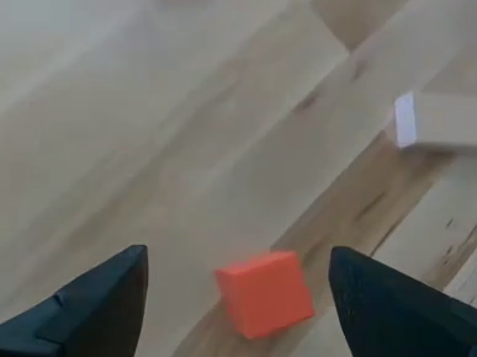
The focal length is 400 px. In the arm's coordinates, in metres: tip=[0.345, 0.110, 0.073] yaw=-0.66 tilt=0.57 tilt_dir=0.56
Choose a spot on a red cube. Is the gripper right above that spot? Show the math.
Red cube: pixel (263, 294)
Where the gripper would land: (193, 268)
Error right in the picture ≈ 0.025 m
Error up in the picture ≈ -0.011 m
Picture right, in the arm's axes = (cos(yaw), sin(yaw)) = (cos(-0.66), sin(-0.66)) = (0.790, -0.613)
Picture up, in the arm's axes = (-sin(yaw), cos(yaw)) = (0.613, 0.790)
Move = error right * picture right + error up * picture up = 0.025 * (0.790, -0.613) + (-0.011) * (0.613, 0.790) = (0.013, -0.024) m
Goal = tip + move = (0.345, 0.110) + (0.013, -0.024) = (0.358, 0.086) m
Distance to move = sqrt(0.013^2 + (-0.024)^2) = 0.027 m
Lined up (within 0.02 m)? 0.027 >= 0.02, so no
